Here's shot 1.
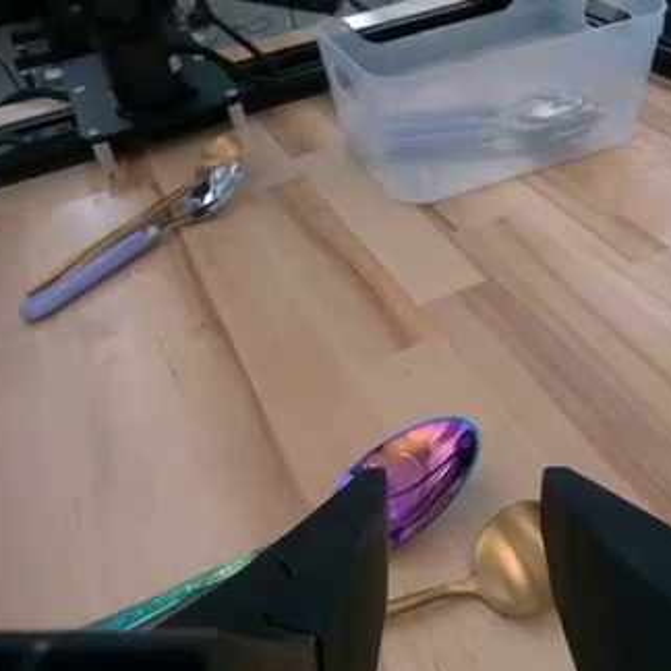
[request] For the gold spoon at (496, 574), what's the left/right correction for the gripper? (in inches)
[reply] right by 0.7 inches
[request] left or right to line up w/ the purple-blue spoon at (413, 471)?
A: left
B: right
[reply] A: left
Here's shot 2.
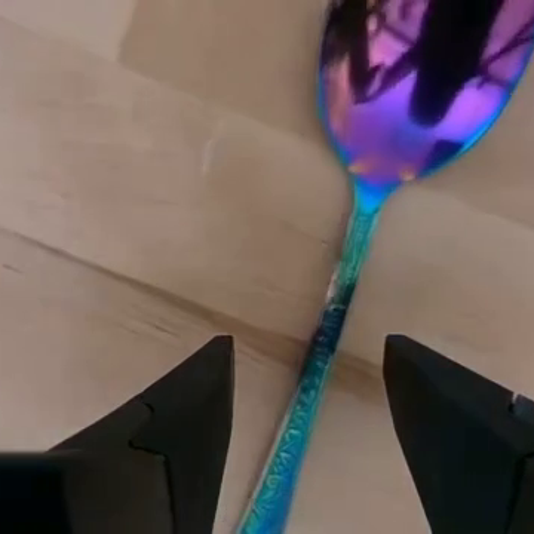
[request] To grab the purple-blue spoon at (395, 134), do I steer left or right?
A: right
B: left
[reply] A: right
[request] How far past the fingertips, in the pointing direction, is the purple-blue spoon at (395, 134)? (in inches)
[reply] 0.5 inches
